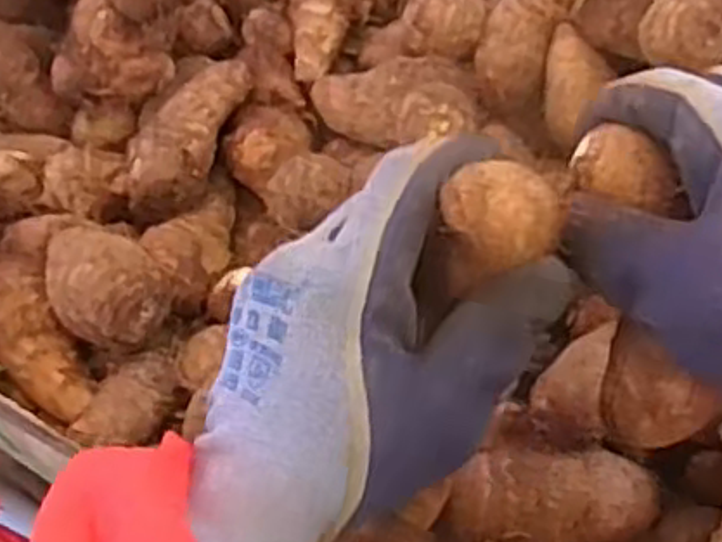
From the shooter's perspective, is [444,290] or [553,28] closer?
[444,290]

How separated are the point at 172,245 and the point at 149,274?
38 mm

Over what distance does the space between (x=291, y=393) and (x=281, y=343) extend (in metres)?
0.015

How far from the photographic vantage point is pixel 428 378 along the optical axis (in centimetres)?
30.0

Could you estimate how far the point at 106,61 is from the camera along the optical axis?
541 mm

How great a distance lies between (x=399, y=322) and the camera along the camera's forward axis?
11.83 inches

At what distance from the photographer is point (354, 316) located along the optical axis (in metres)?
0.290

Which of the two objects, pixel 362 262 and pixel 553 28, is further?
pixel 553 28

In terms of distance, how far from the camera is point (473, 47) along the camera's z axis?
522mm

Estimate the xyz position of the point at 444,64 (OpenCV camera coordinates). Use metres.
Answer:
(0.041, -0.102, 0.520)

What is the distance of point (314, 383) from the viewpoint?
0.954 feet

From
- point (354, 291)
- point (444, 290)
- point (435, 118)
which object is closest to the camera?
point (354, 291)

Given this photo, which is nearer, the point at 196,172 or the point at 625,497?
the point at 625,497

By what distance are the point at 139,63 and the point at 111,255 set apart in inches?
4.96

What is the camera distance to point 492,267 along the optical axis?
0.306m

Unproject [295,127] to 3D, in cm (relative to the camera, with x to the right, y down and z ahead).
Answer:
(-3.4, -7.4, 54.0)

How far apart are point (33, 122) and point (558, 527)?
0.349m

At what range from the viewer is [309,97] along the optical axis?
0.554 metres

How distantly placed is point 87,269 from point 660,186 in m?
0.257

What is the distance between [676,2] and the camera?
0.463m

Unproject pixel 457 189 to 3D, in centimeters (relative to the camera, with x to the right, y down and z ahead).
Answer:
(2.7, -2.3, 29.5)

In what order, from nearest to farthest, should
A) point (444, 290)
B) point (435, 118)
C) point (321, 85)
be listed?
point (444, 290) → point (435, 118) → point (321, 85)

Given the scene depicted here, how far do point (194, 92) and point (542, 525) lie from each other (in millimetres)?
276
